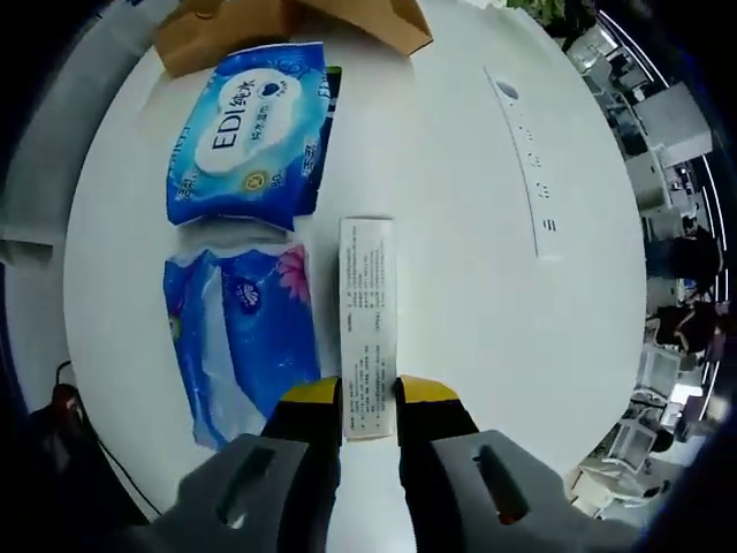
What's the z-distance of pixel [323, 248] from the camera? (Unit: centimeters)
17.2 cm from the camera.
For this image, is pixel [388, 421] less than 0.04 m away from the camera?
no
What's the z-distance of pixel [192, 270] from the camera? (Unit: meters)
Roughly 0.111 m.
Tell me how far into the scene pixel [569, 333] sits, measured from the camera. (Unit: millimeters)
221 mm, roughly.
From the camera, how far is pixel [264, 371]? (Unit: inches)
It's about 4.2 in away.
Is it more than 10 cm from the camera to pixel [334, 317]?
yes
